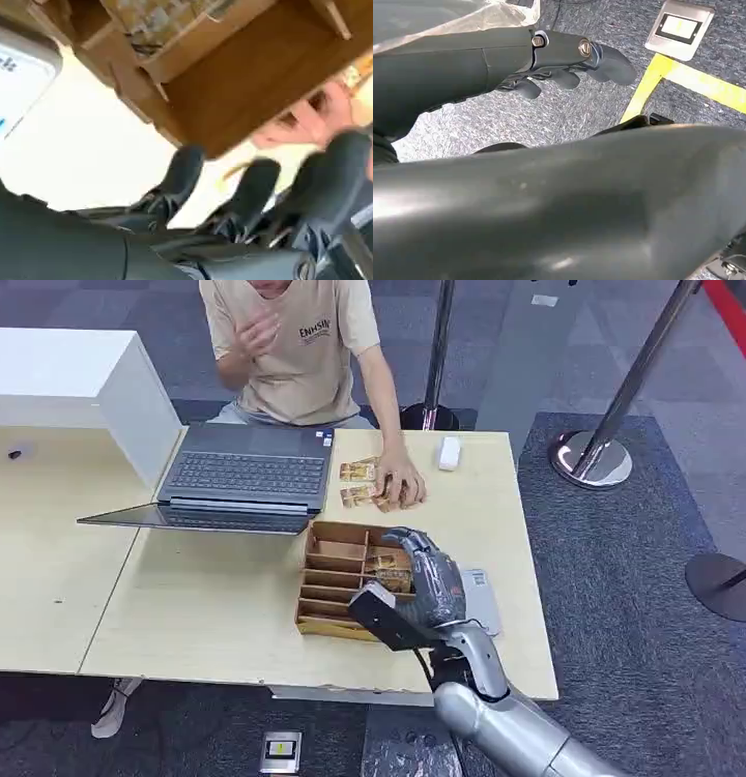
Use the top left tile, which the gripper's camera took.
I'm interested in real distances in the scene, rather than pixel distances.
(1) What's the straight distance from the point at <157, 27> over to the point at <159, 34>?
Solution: 0.3 centimeters
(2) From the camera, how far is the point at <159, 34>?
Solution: 18.1 centimeters
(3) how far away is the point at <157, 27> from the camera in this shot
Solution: 18.1 centimeters
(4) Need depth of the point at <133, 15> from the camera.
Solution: 18.5 centimeters
